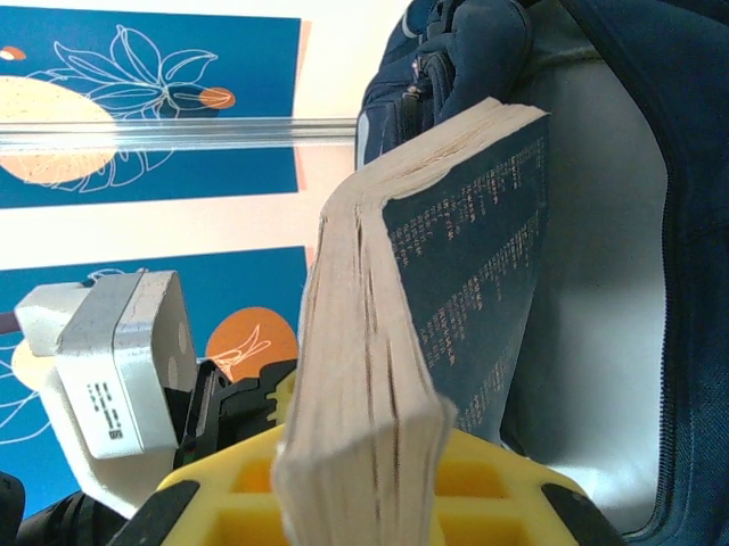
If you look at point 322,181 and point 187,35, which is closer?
point 187,35

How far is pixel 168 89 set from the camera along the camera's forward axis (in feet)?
2.396

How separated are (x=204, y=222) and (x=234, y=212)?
5.6cm

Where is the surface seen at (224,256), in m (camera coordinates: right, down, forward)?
(-0.248, -0.030, 0.808)

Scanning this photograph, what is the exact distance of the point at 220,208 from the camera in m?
0.827

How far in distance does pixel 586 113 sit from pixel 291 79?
0.626 metres

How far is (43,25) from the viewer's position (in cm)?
57.6

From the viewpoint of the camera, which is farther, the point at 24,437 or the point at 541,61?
the point at 24,437

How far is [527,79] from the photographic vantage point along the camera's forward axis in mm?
250

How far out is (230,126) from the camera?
84.1 cm

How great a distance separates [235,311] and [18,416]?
362 mm

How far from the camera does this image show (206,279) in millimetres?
792

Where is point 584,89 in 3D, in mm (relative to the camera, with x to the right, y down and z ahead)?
(110, -91, 220)

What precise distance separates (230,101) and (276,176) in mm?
155

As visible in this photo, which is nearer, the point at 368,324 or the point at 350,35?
the point at 368,324

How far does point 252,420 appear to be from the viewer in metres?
0.165

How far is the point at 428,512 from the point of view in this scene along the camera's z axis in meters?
0.055
